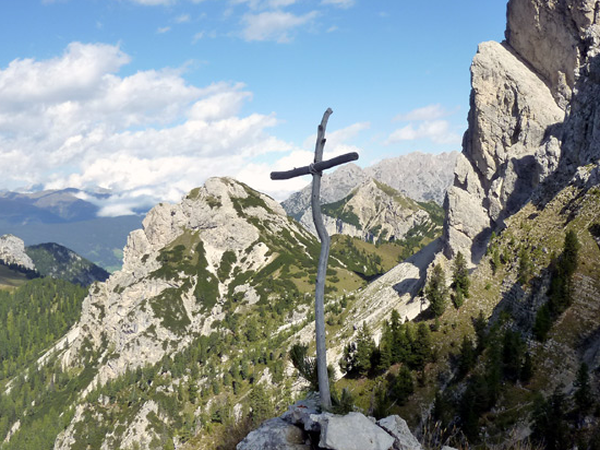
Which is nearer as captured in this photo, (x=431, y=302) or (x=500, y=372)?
(x=500, y=372)

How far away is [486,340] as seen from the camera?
55.4m

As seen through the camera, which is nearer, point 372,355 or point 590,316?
point 590,316

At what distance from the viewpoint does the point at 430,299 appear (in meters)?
75.1

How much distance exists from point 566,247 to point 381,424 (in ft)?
163

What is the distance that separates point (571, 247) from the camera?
51.9 meters

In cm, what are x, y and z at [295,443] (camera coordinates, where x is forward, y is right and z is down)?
(1384, -7, 667)

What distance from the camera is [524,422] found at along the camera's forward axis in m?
41.2

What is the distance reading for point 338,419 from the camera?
43.1 ft

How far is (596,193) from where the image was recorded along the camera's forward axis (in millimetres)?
56992

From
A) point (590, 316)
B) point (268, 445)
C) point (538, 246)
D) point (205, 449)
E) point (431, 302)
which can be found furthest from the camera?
point (431, 302)

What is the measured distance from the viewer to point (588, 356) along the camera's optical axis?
143 ft

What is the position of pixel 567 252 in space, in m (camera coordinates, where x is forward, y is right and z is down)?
(51.89, 34.02, 3.45)

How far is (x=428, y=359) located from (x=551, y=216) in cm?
2924

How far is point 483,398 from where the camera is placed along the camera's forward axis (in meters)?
45.3

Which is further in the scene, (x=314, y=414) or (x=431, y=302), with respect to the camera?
(x=431, y=302)

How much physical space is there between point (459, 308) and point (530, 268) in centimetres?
1282

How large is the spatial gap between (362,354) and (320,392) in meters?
58.0

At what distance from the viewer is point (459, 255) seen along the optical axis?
248ft

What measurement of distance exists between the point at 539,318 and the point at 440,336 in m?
17.3

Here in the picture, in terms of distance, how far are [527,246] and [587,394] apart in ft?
98.9

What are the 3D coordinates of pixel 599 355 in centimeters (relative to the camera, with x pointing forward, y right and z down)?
(4096, 2951, 1269)

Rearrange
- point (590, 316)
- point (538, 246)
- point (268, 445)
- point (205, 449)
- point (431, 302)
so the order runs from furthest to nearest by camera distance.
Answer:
point (431, 302) → point (538, 246) → point (590, 316) → point (205, 449) → point (268, 445)
